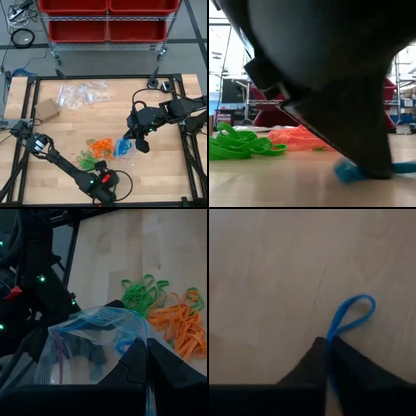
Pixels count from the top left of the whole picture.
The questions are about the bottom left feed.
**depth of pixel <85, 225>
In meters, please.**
0.584 m, roughly.

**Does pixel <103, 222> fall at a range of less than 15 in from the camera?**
No

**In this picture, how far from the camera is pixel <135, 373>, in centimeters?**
Pixel <135, 373> sits about 6.2 cm away.

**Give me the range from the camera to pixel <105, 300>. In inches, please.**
I'd estimate 17.2 in.

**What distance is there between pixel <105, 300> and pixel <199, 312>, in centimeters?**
It's about 20.5 cm.

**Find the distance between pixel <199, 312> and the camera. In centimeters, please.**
About 33.7 cm.

